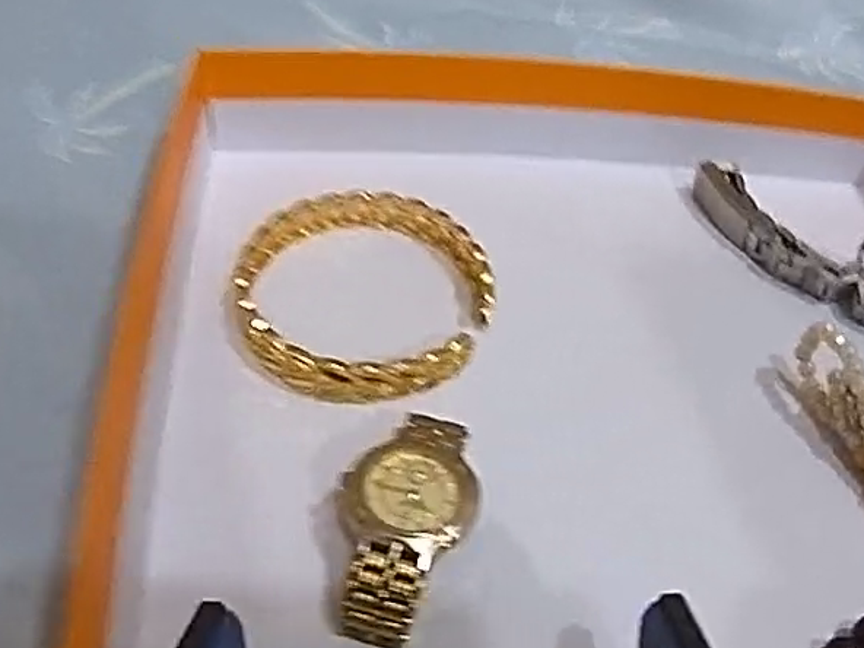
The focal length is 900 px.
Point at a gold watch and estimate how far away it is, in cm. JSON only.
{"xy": [407, 502], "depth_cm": 15.0}
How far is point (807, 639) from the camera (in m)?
0.153
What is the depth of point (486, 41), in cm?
27.8
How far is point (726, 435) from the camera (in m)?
0.183
